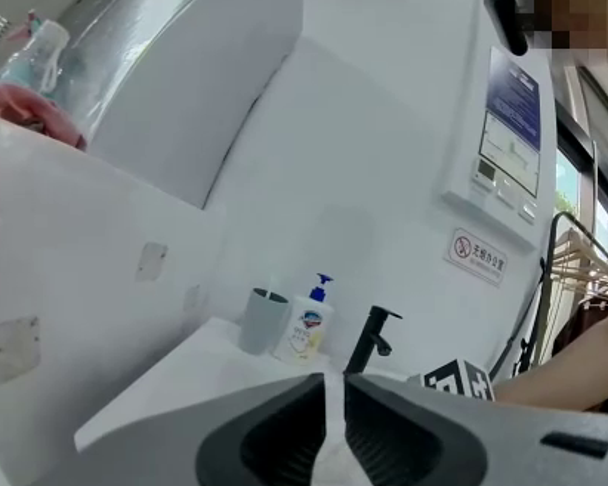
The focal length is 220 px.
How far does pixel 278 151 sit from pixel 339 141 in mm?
170

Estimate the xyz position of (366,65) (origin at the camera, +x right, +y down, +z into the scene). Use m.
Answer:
(0.185, -0.593, 0.627)

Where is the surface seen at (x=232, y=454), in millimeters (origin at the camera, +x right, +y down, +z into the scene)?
(-20, 52, 42)

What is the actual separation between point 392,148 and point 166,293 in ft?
2.174

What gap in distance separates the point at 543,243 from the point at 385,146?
2.230 ft

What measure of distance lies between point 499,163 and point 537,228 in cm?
27.8

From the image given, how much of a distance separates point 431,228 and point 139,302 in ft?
2.274

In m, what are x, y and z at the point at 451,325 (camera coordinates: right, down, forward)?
(0.450, 0.249, 0.561)

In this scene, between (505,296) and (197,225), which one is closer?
(197,225)

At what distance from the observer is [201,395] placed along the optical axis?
250mm

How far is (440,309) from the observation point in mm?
566

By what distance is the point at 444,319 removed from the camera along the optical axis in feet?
1.848

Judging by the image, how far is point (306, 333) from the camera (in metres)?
0.433

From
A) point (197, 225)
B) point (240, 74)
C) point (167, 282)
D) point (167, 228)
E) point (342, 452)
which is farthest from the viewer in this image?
point (240, 74)

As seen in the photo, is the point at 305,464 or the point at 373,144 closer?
the point at 305,464

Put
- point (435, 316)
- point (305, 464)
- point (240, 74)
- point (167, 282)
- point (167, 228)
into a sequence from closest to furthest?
point (305, 464)
point (167, 228)
point (167, 282)
point (240, 74)
point (435, 316)

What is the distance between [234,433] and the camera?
0.050 meters

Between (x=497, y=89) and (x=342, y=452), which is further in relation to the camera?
(x=497, y=89)

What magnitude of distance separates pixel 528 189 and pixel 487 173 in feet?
0.705

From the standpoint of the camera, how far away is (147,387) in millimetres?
214

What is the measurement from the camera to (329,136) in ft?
1.978

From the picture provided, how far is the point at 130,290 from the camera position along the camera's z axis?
273mm

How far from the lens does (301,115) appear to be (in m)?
0.607
